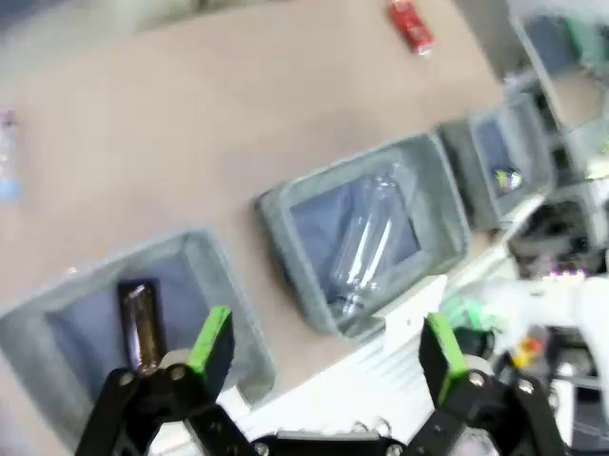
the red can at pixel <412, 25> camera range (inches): 23.5
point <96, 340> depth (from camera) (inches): 14.7
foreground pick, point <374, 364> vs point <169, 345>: point <169, 345>
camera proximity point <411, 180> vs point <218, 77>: point <218, 77>
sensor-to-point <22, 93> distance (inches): 13.9
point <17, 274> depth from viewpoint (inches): 13.5
